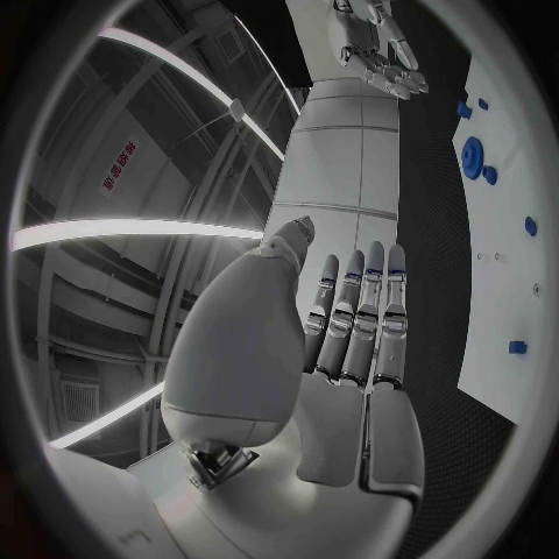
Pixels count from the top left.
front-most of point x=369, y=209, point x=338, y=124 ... Point x=369, y=209
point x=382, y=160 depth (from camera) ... 116cm
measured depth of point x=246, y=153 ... 244cm
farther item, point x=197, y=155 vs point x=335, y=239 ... Point x=197, y=155
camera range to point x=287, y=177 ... 157cm
